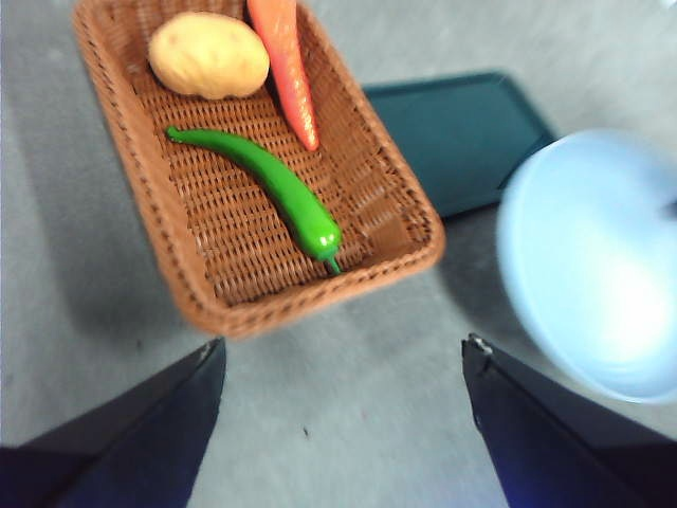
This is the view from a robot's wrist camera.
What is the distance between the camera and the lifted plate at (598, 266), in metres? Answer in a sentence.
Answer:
The z-distance from the camera to the lifted plate at (598, 266) is 0.408 m.
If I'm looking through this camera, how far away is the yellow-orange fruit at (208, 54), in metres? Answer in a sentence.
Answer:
In this image, the depth of the yellow-orange fruit at (208, 54) is roughly 0.360 m.
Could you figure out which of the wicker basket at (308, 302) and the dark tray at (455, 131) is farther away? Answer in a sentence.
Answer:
Measured from the camera, the farther of the wicker basket at (308, 302) and the dark tray at (455, 131) is the dark tray.
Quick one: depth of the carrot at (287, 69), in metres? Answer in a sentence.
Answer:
Seen from the camera, the carrot at (287, 69) lies at a depth of 0.395 m.
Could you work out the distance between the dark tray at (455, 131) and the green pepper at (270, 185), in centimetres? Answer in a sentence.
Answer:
The Euclidean distance from the dark tray at (455, 131) to the green pepper at (270, 185) measures 22.7 cm.
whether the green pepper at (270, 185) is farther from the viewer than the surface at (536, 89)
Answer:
nope
